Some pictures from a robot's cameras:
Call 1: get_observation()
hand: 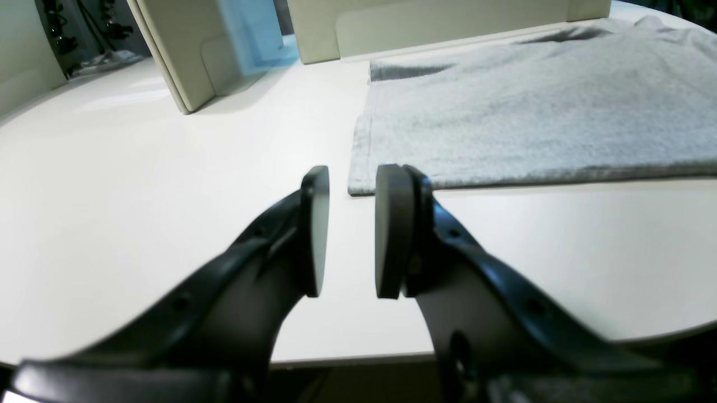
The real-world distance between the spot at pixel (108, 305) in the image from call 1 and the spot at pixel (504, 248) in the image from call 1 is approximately twenty-nine centimetres.
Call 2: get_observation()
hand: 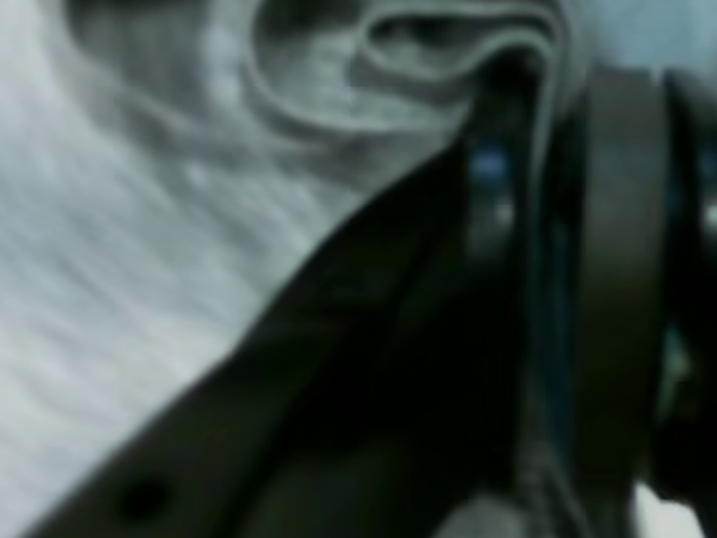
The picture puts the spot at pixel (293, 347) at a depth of eight centimetres.
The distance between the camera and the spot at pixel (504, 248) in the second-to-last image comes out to twenty-one centimetres.
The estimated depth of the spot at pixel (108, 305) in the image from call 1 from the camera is twenty-three centimetres.
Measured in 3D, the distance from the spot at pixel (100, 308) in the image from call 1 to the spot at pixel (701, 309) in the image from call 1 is thirty-nine centimetres.
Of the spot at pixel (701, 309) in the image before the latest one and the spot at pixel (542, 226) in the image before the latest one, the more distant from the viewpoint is the spot at pixel (542, 226) in the image before the latest one.
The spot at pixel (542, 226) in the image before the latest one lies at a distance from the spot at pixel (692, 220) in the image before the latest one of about ten centimetres.
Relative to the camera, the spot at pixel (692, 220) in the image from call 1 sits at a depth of twenty-one centimetres.
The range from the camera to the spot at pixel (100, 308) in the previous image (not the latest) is twenty-two centimetres.
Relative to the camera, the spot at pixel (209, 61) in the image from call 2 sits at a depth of fifteen centimetres.
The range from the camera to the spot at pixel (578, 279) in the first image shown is nineteen centimetres.
